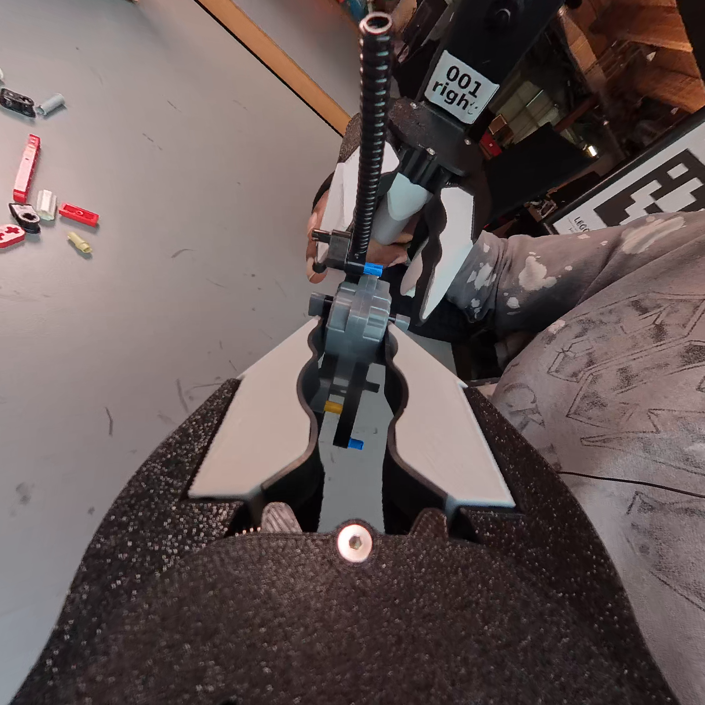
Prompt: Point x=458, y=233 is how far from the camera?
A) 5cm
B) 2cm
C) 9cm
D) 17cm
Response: D

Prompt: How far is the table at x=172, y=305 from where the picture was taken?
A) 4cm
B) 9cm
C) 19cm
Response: C

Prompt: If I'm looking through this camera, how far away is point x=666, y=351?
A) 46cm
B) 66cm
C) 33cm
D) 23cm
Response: D

